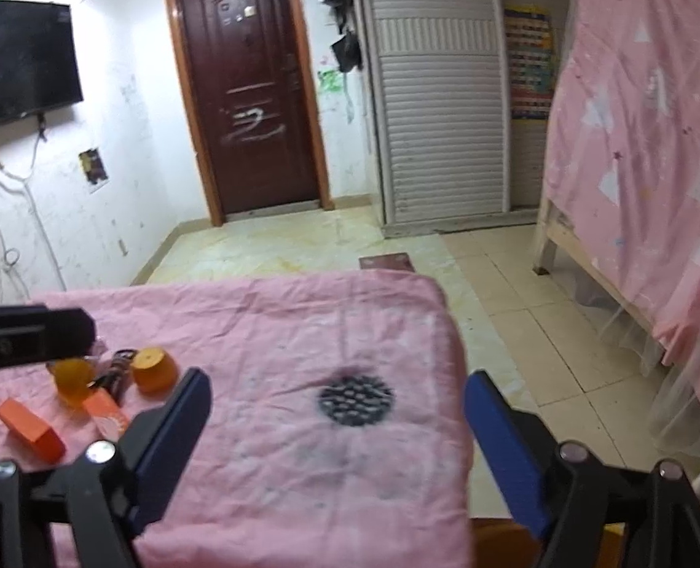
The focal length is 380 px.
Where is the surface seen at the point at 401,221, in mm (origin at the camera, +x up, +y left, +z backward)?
(357, -298, -2148)

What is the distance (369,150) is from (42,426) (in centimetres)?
216.6

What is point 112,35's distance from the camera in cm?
162.6

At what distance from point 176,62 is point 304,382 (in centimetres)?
262.9

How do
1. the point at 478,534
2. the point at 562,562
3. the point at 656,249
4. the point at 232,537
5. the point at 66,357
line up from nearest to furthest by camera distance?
the point at 562,562 < the point at 66,357 < the point at 232,537 < the point at 478,534 < the point at 656,249

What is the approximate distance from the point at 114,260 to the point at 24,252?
0.702m

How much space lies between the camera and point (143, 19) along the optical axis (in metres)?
1.833

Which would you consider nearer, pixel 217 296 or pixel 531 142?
pixel 217 296

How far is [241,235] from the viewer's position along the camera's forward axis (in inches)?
98.22

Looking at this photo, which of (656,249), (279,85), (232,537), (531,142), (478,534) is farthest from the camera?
(279,85)

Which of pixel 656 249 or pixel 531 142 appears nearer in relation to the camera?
pixel 656 249

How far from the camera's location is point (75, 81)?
125.8 cm

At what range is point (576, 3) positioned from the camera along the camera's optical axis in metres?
1.043

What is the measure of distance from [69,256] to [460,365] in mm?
1754

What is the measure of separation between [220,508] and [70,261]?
1704 mm

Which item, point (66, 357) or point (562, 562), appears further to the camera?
point (66, 357)

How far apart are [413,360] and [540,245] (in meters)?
1.621

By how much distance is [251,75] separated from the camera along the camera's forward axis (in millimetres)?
2263

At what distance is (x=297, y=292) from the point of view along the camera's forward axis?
1.192 ft

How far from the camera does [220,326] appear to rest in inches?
13.33

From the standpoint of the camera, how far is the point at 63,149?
132.5 centimetres

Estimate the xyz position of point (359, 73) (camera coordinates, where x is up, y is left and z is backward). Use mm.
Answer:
(1150, -62, -1842)

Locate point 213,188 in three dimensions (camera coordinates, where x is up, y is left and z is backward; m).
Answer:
(0.694, 0.983, -2.554)
